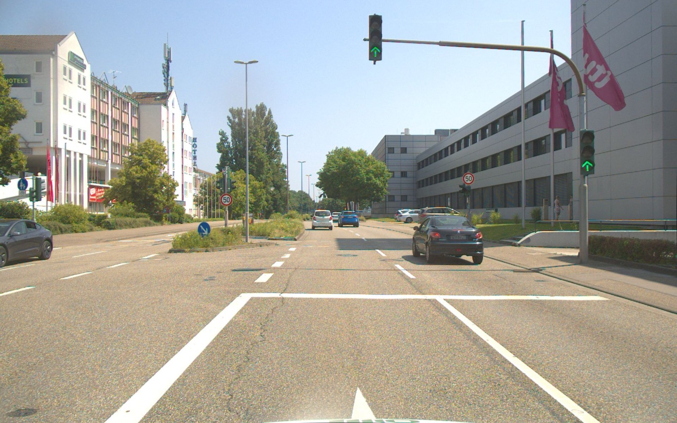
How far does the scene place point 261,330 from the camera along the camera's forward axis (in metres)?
7.21

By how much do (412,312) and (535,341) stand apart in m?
2.35

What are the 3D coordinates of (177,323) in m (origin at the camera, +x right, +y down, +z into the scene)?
(-2.26, 1.48, 7.71)

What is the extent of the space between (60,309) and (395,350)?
5520 mm

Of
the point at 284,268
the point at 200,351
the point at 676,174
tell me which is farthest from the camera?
the point at 676,174

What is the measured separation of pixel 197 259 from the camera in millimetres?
17883

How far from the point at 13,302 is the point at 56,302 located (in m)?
1.03

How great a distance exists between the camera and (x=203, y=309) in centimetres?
873

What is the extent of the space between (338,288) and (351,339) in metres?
4.22

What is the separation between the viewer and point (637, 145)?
27.0 metres

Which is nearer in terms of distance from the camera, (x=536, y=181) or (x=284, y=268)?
(x=284, y=268)

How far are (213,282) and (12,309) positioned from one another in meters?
3.97

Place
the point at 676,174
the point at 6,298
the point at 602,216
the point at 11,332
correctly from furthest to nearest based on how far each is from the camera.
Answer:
the point at 602,216
the point at 676,174
the point at 6,298
the point at 11,332

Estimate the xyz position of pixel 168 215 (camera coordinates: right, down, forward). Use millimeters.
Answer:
(-20838, 904, 67661)

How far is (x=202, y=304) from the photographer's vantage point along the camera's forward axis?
9.24 meters

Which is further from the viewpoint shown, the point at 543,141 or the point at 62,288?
the point at 543,141

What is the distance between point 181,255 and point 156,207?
4298 cm

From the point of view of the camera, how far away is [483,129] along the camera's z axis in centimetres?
6403

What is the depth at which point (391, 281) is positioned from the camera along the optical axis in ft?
41.1

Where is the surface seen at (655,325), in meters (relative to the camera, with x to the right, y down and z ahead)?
(4.28, 1.53, 7.82)

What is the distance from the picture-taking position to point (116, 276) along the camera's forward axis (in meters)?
13.5

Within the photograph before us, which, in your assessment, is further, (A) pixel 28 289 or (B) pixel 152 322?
(A) pixel 28 289

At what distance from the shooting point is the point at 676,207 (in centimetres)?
2494
